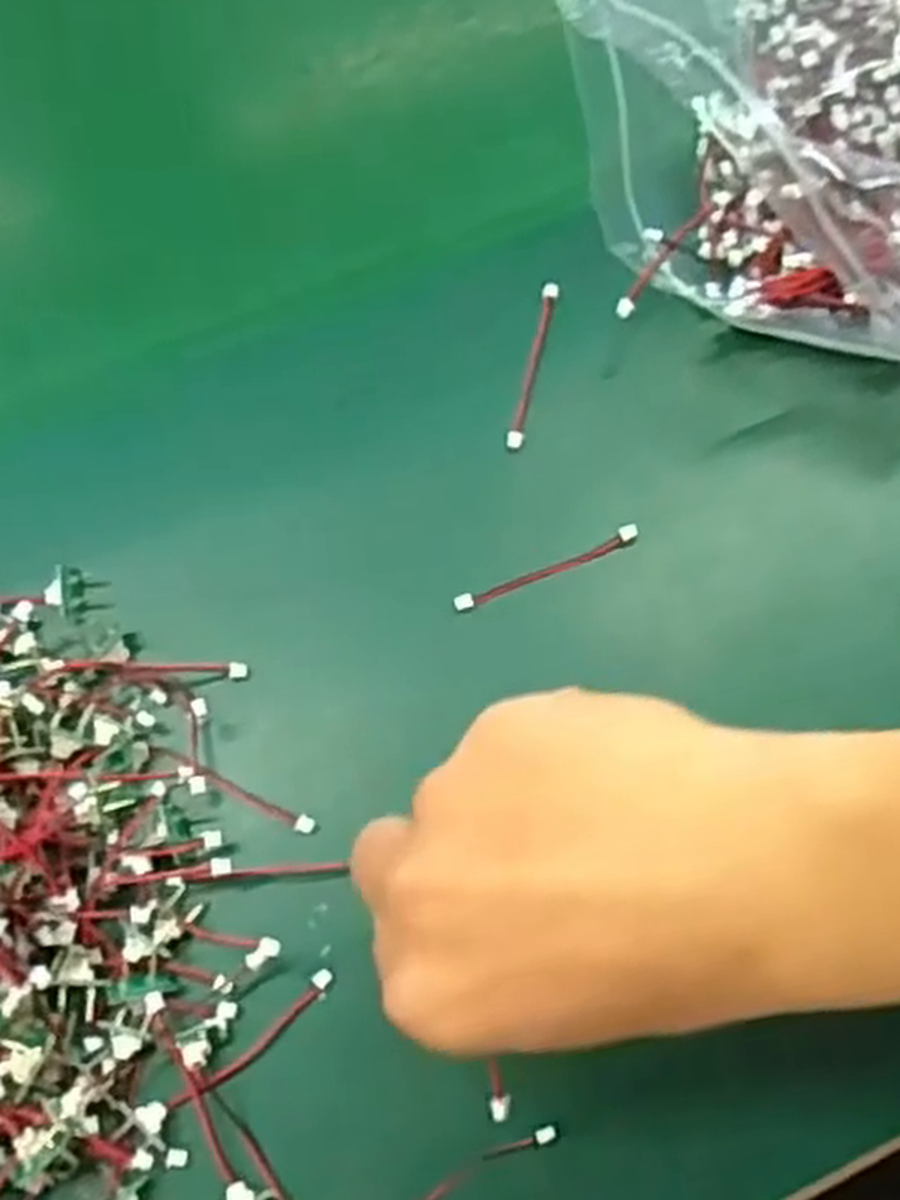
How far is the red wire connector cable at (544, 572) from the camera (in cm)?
34.8
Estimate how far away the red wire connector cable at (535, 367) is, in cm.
36.5
